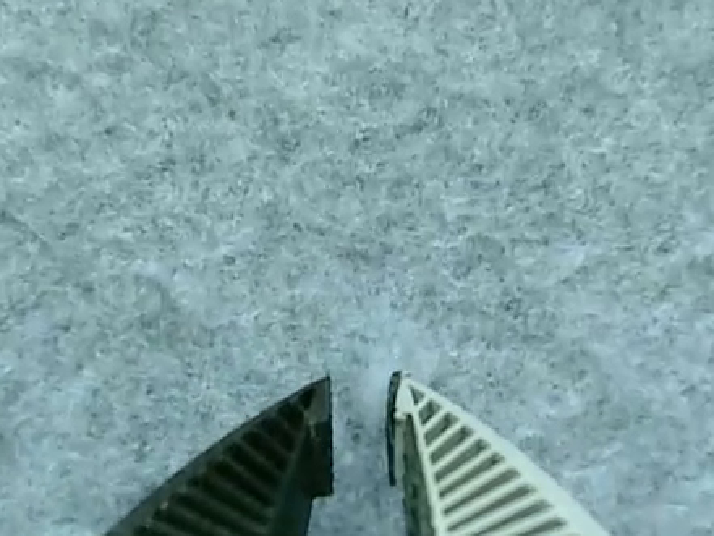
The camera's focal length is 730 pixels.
For this image, is pixel x=669, y=523 less than 70 mm away from the camera? no
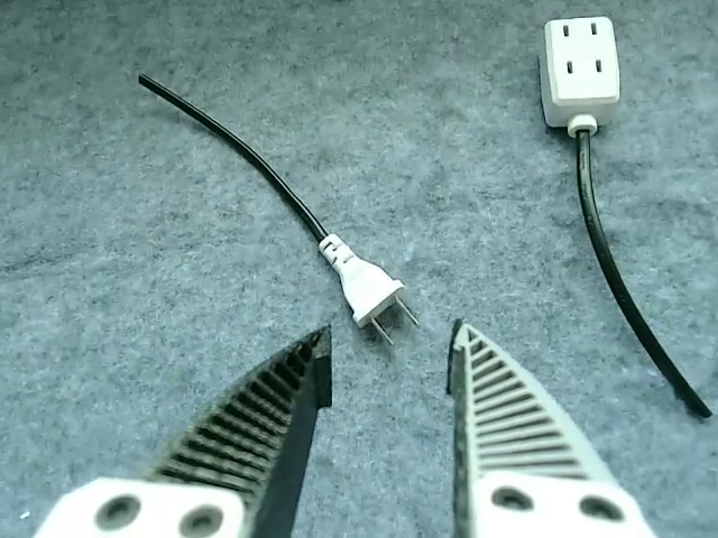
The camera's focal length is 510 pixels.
For this image, is pixel x=427, y=244 less than 480 mm away from the camera? yes
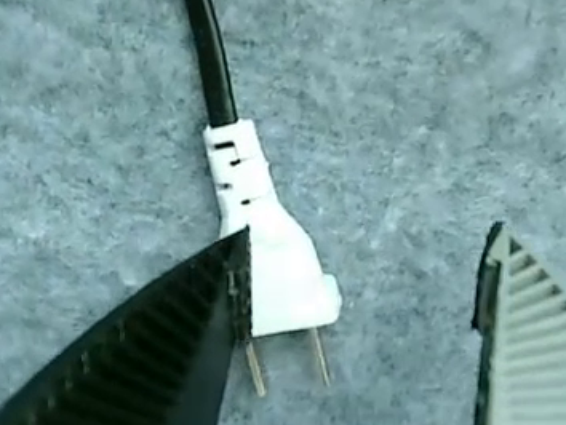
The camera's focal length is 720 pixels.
For this image, is pixel x=354, y=149 less than 300 mm away from the camera? yes
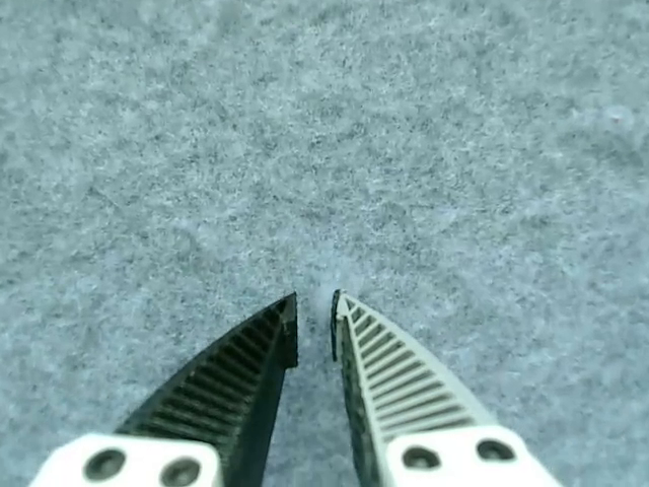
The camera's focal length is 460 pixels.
For this image, is pixel x=638, y=242 less than 90 mm away from the camera? no
